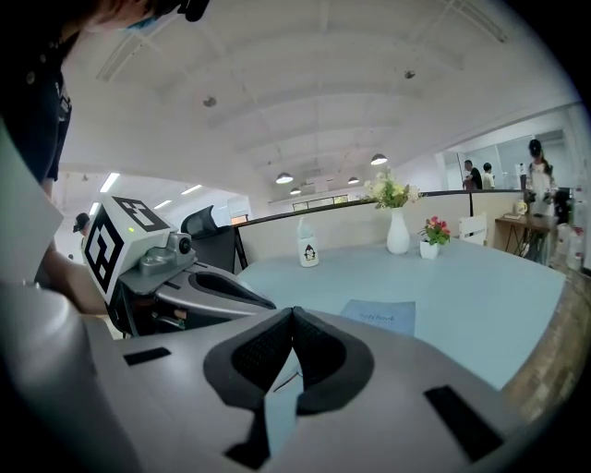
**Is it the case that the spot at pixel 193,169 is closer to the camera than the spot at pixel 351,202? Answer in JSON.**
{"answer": false}

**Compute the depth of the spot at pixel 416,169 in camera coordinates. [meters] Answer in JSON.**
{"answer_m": 3.13}

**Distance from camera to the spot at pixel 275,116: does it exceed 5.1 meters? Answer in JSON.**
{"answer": false}

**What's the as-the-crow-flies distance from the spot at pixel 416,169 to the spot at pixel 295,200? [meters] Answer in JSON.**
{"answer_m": 4.51}

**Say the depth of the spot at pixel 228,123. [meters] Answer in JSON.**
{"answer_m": 2.60}

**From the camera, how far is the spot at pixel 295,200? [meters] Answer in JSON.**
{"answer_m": 5.80}

